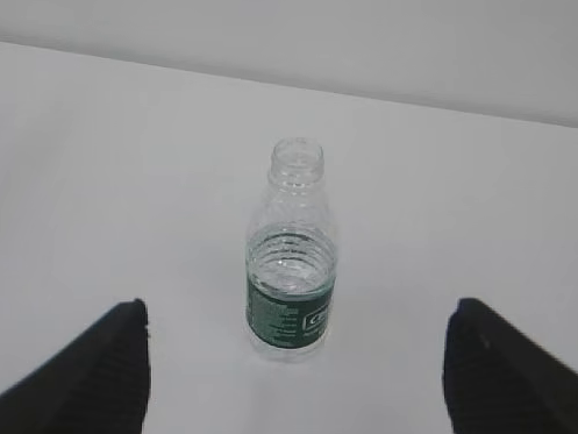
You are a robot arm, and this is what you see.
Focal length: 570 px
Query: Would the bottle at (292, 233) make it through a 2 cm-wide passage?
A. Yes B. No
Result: B. No
